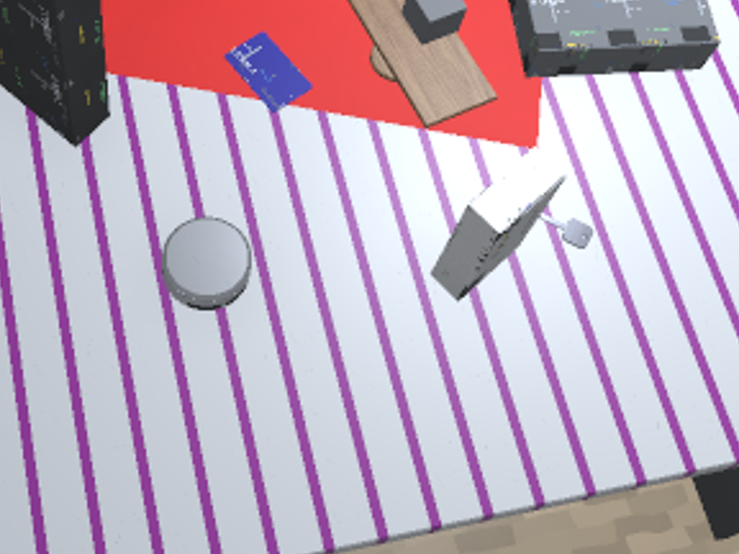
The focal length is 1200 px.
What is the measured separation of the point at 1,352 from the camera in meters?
1.09

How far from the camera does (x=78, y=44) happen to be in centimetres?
102.8

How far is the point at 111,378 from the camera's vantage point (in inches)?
43.38

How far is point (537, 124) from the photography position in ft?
4.17

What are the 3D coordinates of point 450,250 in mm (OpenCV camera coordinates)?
(72, -26, 1122)

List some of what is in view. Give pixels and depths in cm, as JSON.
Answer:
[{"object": "cube", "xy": [434, 8], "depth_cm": 116.9}, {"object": "card", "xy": [268, 73], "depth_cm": 124.3}, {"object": "can", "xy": [206, 262], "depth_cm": 112.0}]

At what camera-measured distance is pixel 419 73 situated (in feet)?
3.90

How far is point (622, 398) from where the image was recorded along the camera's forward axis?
1174 millimetres

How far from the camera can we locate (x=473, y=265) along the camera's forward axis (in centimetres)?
110.8

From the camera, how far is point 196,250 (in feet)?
3.68
